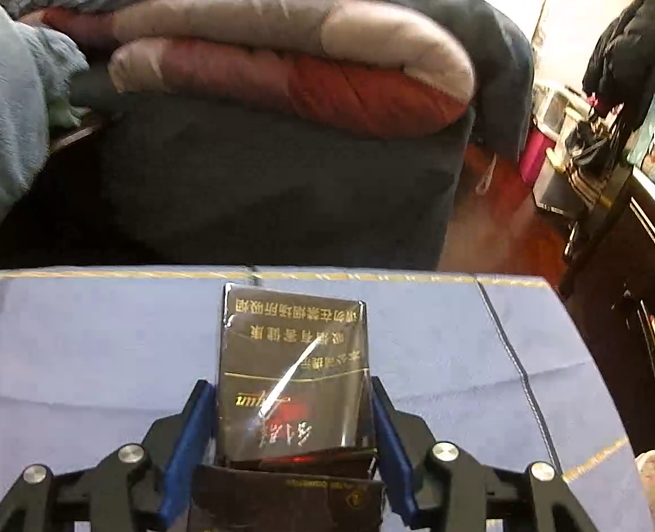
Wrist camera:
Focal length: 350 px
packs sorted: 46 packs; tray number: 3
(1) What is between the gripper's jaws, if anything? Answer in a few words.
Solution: A dark, shiny cigarette pack
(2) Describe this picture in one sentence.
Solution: A gripper's two jaws are on either side of a shiny dark pack on a blue-grey cloth-covered surface, with folded bedding and a cluttered room behind.
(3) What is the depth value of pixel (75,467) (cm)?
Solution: 9.6 cm
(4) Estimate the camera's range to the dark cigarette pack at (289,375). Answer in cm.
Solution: 10.5 cm
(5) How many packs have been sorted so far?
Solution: 46 packs have been sorted so far.
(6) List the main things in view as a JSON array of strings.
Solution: ["dark packs", "black and blue gripper jaws", "blue-grey cloth-covered surface", "folded red and beige bedding", "dark grey sofa or bed", "reddish-brown floor", "dark wooden furniture"]
